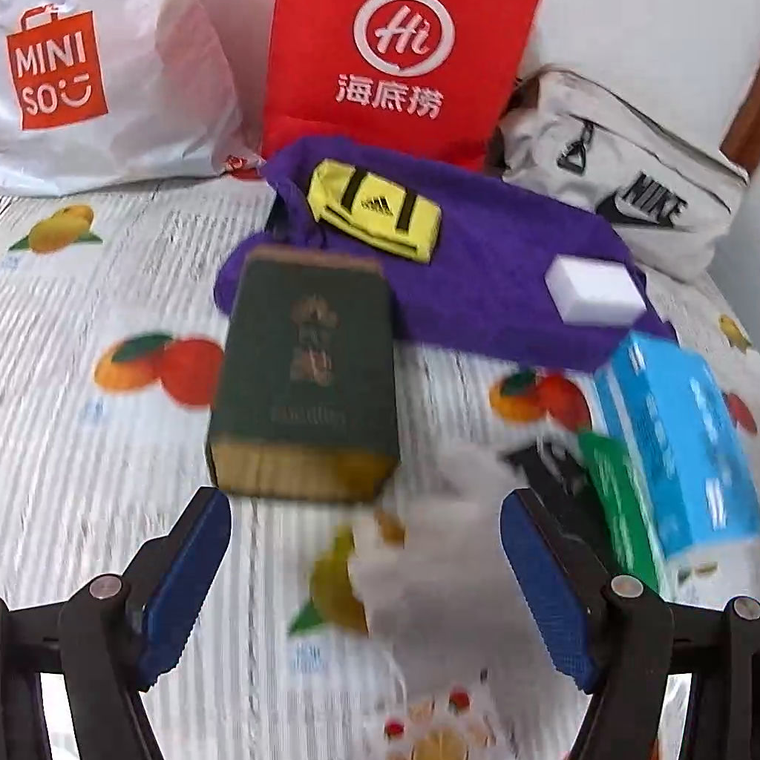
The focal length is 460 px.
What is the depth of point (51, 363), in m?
0.233
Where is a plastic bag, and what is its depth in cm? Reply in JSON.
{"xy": [103, 73], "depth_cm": 23.1}
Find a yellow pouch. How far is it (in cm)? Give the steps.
Pixel: (363, 203)
Opposite edges: (309, 182), (437, 237)
Apparent span = sqrt((437 - 309)^2 + (237 - 182)^2) = 139 px
Actual span ≈ 10.7 cm
Distance = focal length * actual span / apparent span = 460 * 10.7 / 139 = 35.4 cm
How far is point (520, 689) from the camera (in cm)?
17.7
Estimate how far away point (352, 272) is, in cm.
23.8
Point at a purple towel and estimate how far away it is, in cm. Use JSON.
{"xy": [490, 257], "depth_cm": 37.6}
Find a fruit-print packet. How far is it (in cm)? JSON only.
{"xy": [437, 749], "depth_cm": 15.5}
